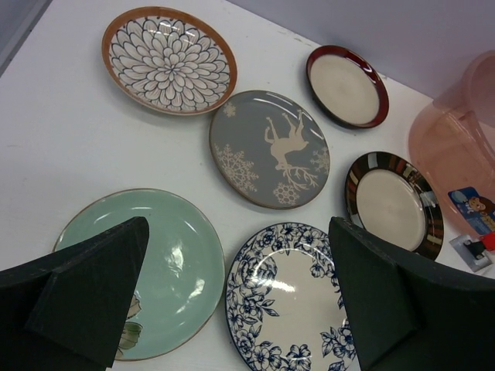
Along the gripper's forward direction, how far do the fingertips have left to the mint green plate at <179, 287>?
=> 6.0 centimetres.
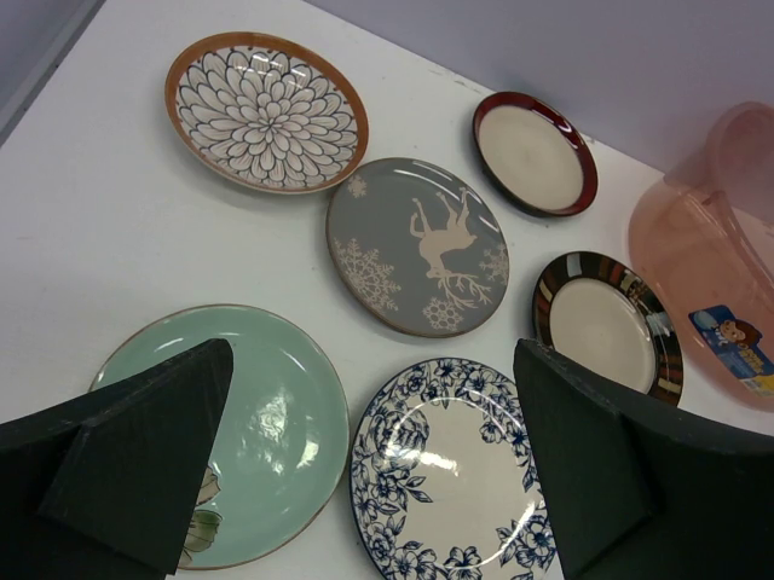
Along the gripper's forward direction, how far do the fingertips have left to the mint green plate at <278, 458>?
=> 5.6 centimetres.
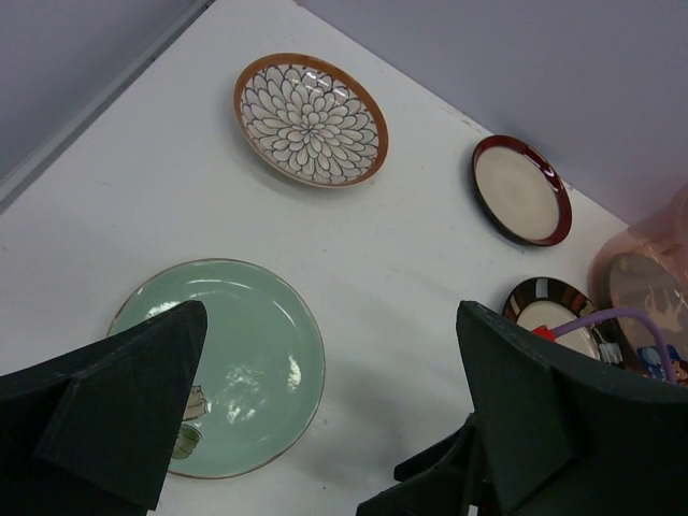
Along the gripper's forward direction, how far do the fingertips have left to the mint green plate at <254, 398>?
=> 6.8 centimetres.
